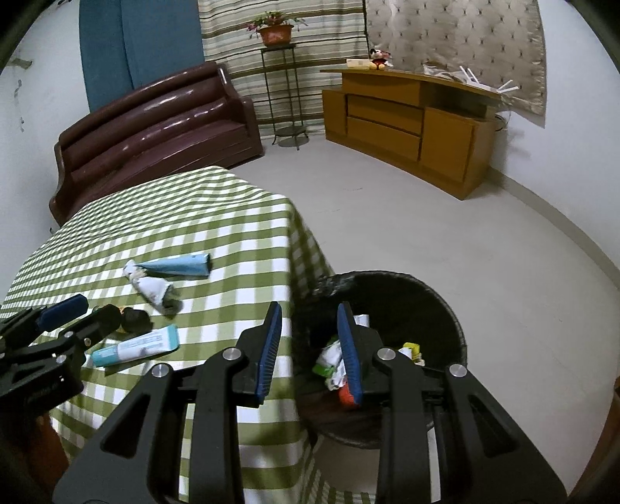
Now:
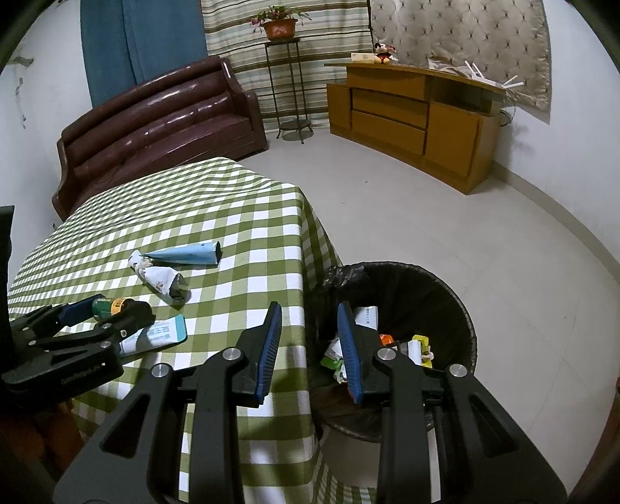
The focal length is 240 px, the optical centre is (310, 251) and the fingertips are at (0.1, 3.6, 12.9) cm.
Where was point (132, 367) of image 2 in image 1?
[127, 374]
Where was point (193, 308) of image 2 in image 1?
[185, 318]
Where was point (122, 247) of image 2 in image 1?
[117, 256]
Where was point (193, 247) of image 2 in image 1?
[185, 258]
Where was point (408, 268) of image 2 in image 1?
[398, 277]
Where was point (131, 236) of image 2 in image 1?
[126, 245]
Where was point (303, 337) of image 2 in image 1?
[290, 348]
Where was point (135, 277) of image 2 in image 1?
[130, 286]
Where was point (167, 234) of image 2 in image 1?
[160, 244]
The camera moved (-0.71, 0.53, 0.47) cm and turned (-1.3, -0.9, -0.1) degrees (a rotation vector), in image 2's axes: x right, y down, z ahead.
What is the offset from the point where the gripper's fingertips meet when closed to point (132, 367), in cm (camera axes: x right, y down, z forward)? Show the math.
Match in image 1: (127, 374)
Lens distortion: too large to triangulate
Depth by eye ≈ 12.5 cm
Right of the camera ≈ -13.2 cm
Down from the camera ≈ 8.7 cm
From the fingertips = (right, down, depth) − fingertips = (-13.2, 8.7, 12.5) − (0.1, 3.6, 12.9) = (-13.3, 5.1, -0.4) cm
Between the fingers? no
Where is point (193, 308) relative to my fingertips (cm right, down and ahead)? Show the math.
Match in image 1: (185, 318)
Lens distortion: too large to triangulate
Depth by eye ≈ 16.0 cm
Right of the camera ≈ -8.7 cm
Down from the camera ≈ 4.3 cm
From the fingertips = (right, down, depth) − fingertips = (-8.7, 4.3, 16.0) − (0.1, 3.6, 12.9) = (-8.8, 0.7, 3.1) cm
Between the fingers? no
